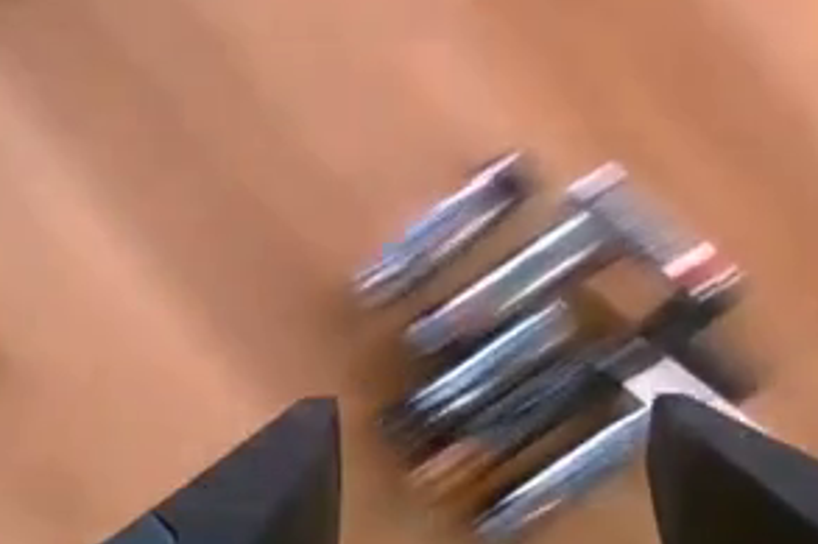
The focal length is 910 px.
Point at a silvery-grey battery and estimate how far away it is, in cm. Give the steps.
Location: (476, 207)
Endpoints: (359, 300), (529, 164)
Size in the image = √((529 - 359)² + (300 - 164)²) = 218 px
Actual size ≈ 5.9 cm
Depth = focal length · actual size / size in the image = 910 · 5.9 / 218 = 24.6 cm
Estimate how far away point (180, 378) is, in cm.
24.3
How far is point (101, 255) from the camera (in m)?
0.24
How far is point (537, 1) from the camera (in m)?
0.25
